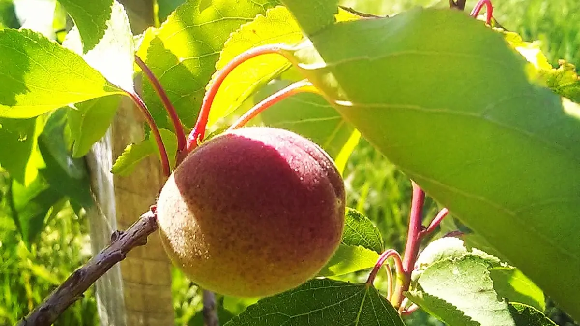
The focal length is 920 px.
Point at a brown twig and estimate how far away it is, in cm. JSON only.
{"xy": [92, 271], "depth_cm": 23.1}
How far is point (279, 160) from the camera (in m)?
0.215
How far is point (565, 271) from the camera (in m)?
0.191
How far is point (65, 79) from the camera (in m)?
0.231
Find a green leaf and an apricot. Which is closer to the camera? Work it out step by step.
Green leaf: at (257, 65), depth ≈ 24.8 cm
Apricot: at (253, 212), depth ≈ 20.8 cm
Depths: 20.8 < 24.8
Closer to the camera: apricot
